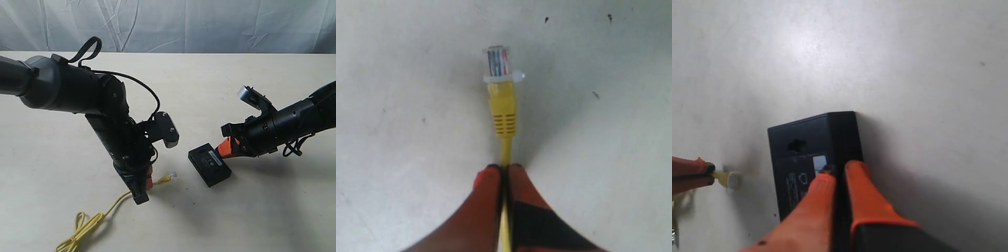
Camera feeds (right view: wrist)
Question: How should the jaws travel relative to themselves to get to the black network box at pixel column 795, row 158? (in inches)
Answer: About 0.9 inches to the left, 0.3 inches up and 0.6 inches forward.

